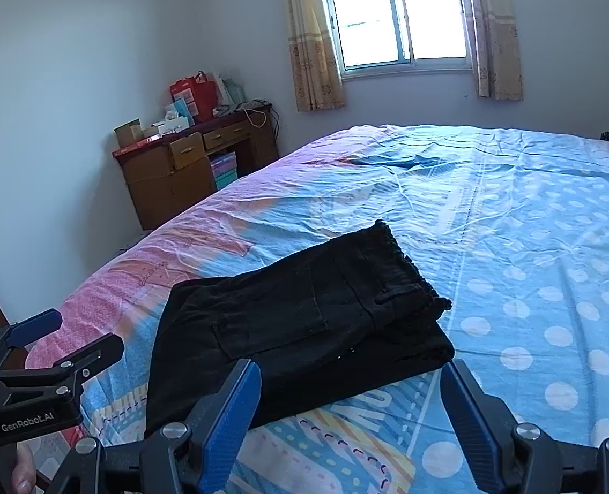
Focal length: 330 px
Query: In three-dimensional space, how far apart are the point at <317, 76> and the point at <481, 179>?
Result: 1.905m
Query: What's the depth to the point at <213, 92>?
Result: 2.379m
Query: Looking at this photo, what's the depth of the point at <481, 179>?
Result: 0.636m
Query: Quick one: depth of the point at <173, 24>?
Result: 2.117m
